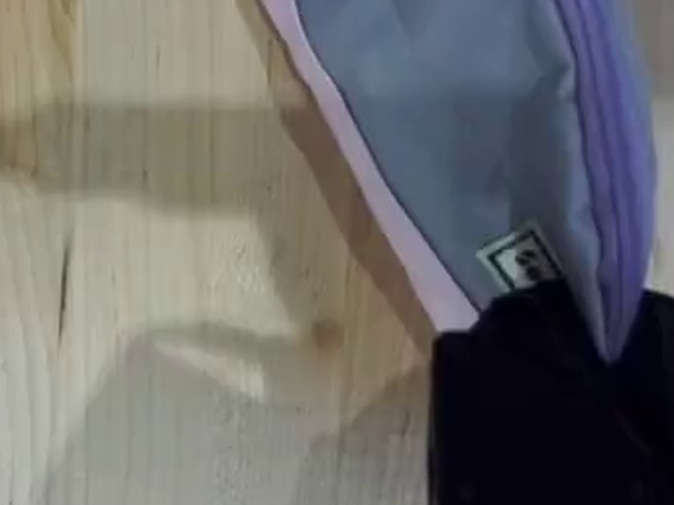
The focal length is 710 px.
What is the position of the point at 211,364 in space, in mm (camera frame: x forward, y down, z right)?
(246, 38, -41)

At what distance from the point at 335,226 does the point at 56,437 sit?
112 millimetres

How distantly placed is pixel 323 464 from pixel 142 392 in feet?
0.215

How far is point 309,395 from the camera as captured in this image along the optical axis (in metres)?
0.250

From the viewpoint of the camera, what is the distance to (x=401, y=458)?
25.4cm

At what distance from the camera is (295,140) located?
24.9cm

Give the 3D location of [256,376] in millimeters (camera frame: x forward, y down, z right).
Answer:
(248, 42, -27)

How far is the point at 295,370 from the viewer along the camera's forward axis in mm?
249

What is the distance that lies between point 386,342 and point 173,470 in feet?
0.269

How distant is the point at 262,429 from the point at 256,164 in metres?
0.090

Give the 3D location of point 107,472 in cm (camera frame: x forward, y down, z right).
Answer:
(24.2, 7.1, -7.4)

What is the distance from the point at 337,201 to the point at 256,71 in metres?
0.052

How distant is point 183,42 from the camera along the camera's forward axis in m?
0.244

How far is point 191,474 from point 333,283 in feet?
0.258

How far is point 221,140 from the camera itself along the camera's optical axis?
0.246 metres

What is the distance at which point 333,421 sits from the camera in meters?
0.251

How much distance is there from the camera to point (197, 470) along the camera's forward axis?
246 millimetres

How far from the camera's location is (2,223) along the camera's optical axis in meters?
0.238
